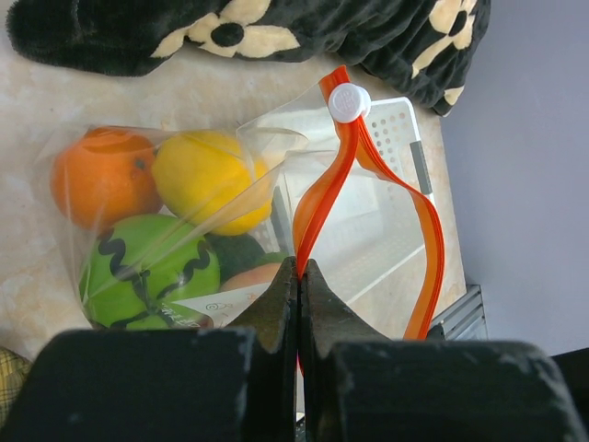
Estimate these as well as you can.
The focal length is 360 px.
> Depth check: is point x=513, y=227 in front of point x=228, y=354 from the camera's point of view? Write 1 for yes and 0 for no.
0
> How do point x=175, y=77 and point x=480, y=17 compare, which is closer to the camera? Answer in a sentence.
Point x=175, y=77 and point x=480, y=17 differ in depth, and the closer of them is point x=175, y=77.
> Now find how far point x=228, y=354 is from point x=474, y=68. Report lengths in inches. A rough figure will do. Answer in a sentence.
distance from point x=474, y=68 to point x=228, y=354 is roughly 34 in
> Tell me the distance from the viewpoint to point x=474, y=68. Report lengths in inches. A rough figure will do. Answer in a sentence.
Point x=474, y=68 sits 29 in from the camera.
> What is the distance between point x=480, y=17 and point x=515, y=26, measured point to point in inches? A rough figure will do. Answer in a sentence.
Point x=480, y=17 and point x=515, y=26 are 8 in apart.
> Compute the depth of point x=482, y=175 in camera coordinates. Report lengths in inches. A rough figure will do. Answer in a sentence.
Measured from the camera, point x=482, y=175 is 30 in away.
